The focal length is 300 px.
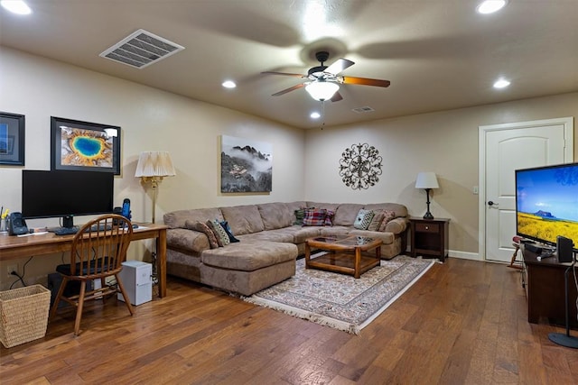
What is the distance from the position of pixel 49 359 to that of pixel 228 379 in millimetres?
1249

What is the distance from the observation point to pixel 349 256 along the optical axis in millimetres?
4621

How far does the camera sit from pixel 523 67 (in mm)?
3217

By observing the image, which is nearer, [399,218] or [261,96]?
[261,96]

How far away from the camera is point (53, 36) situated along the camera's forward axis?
2588mm

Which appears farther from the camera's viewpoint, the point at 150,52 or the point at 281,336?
the point at 150,52

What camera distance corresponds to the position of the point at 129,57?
2980 millimetres

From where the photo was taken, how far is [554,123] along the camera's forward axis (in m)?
4.19

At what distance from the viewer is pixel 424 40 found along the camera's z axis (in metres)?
2.62

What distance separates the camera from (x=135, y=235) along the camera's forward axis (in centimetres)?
292

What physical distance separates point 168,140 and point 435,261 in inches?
170

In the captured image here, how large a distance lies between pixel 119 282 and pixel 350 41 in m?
2.96

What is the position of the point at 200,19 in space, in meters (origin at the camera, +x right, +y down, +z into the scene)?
(-0.68, -1.34, 2.33)

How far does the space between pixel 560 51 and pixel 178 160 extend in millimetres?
4418

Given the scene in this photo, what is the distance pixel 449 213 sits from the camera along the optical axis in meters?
5.03

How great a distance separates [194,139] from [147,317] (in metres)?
2.61

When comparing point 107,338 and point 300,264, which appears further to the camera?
point 300,264

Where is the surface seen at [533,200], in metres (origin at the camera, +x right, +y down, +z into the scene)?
(2.38, 0.08, 2.94)

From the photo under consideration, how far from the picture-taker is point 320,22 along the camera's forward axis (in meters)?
2.37

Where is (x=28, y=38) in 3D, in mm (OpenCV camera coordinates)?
(-2248, -1332, 2609)

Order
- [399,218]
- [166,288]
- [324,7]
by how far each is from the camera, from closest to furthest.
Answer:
[324,7], [166,288], [399,218]

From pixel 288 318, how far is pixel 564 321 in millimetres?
2318

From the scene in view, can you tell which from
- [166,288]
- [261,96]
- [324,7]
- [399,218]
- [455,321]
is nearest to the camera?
[324,7]
